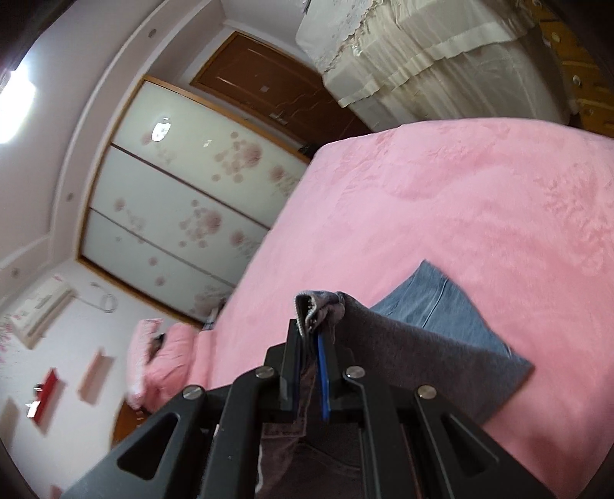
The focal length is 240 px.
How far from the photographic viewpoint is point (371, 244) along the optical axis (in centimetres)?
47.4

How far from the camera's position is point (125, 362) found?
137.1 cm

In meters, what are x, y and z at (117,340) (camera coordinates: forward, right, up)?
(1.468, -1.667, -0.658)

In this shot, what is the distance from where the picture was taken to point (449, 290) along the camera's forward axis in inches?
10.14

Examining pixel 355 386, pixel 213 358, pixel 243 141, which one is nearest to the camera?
pixel 355 386

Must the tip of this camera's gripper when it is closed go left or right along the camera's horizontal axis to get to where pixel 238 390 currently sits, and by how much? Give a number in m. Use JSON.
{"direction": "left", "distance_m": 0.024}

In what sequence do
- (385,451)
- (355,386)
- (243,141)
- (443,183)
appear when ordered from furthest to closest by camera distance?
(243,141), (443,183), (355,386), (385,451)

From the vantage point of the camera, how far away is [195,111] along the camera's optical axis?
1522 mm

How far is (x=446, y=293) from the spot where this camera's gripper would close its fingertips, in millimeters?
218

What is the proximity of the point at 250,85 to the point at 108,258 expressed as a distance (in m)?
2.398

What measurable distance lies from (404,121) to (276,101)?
1.654m

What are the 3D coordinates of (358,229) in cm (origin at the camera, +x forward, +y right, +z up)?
(54.8, 12.0, 8.4)

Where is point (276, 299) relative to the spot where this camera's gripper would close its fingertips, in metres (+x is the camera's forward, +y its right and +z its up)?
(0.692, -0.113, -0.088)

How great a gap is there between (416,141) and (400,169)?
89mm

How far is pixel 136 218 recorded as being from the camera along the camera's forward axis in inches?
69.78

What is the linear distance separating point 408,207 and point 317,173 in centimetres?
80.1

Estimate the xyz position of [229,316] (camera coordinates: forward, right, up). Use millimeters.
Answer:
(1366, -482, -317)

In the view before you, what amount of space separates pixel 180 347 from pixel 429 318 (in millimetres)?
1487

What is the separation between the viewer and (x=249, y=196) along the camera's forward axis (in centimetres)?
200.7

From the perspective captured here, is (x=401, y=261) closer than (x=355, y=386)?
No

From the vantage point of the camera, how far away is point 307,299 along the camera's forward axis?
0.109 metres

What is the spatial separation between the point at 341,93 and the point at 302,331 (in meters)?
1.782

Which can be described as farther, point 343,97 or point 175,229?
point 175,229

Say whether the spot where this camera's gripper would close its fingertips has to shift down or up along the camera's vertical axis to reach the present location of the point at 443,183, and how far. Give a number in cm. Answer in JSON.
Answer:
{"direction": "up", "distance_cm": 17.7}

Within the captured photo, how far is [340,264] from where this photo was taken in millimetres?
549

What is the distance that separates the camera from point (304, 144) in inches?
93.91

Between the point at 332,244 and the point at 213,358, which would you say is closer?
the point at 332,244
